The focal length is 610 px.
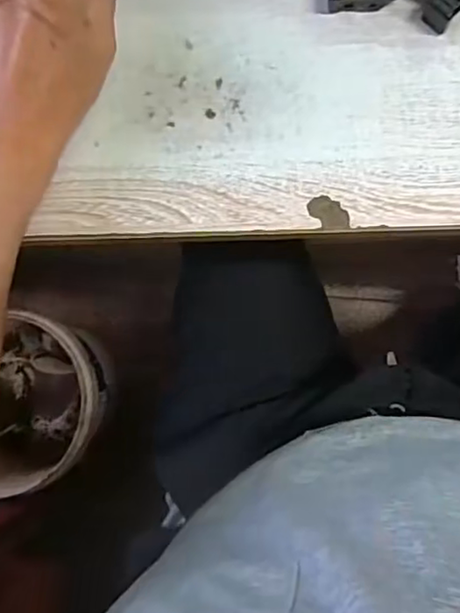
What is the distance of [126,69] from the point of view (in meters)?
0.38

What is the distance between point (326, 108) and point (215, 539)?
0.27m

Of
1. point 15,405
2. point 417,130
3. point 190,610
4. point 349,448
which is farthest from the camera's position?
point 15,405

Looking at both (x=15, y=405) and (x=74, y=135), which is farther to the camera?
(x=15, y=405)

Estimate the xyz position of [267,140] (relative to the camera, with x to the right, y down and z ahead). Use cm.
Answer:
(2.4, -10.5, 37.5)

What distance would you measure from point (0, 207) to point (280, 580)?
24.7cm

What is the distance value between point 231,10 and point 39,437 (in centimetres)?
90.0

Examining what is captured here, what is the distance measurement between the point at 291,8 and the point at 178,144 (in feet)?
0.38

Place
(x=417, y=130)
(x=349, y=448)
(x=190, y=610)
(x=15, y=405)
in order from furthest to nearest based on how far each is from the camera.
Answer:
(x=15, y=405)
(x=349, y=448)
(x=417, y=130)
(x=190, y=610)

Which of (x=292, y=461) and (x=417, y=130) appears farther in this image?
(x=292, y=461)

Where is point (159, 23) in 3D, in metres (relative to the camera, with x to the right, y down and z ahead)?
(-0.045, -0.183, 0.381)

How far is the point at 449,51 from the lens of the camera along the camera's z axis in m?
0.37

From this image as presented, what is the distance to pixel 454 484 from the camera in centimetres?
35.8

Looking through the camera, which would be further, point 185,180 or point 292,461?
point 292,461

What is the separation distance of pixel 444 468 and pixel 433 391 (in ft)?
0.39

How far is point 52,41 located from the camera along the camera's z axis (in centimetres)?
32.9

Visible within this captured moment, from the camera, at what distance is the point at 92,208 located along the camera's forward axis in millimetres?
381

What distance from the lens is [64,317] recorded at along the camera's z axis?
110.6 centimetres

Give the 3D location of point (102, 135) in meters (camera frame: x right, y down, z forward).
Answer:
(-0.081, -0.108, 0.381)

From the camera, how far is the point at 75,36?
34.2cm

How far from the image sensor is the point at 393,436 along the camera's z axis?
41.1cm

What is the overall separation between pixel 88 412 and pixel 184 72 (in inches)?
24.52

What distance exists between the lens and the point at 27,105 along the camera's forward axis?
33.8 centimetres
